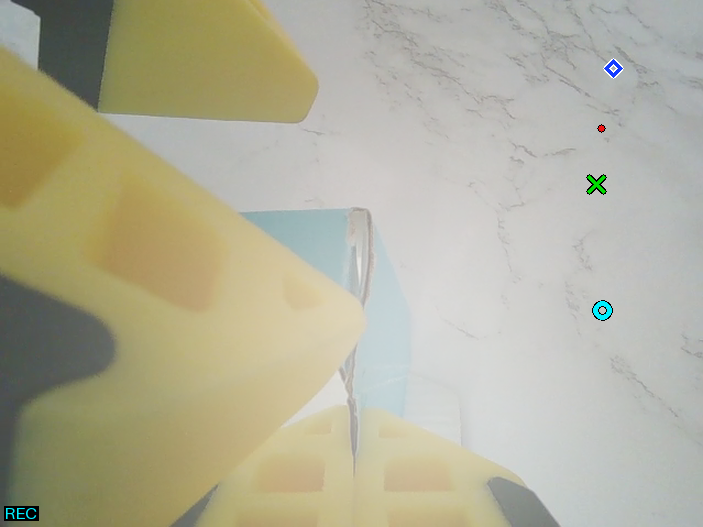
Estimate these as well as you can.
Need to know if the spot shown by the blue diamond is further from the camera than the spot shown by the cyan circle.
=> Yes.
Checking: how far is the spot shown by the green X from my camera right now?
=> 7.8 inches.
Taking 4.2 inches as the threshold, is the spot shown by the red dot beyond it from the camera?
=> Yes.
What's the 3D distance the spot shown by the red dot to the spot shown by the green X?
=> 1.2 inches.
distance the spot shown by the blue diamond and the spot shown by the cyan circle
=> 4.8 inches.
